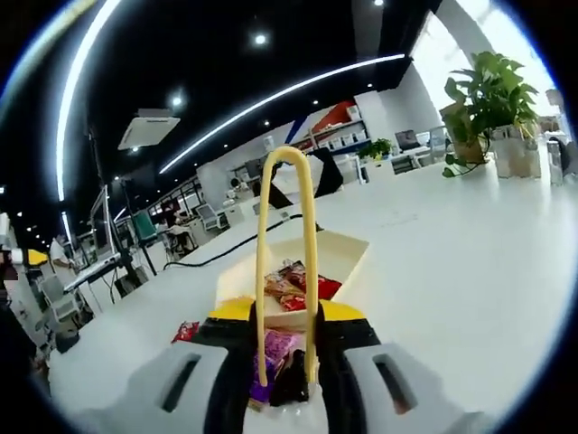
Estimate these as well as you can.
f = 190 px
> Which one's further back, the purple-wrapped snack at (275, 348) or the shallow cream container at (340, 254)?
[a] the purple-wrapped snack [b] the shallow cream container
b
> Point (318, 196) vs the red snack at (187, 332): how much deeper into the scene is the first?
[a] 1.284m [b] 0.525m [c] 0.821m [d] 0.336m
c
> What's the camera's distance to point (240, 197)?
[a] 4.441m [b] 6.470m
a
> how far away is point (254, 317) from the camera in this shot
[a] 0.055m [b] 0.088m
b
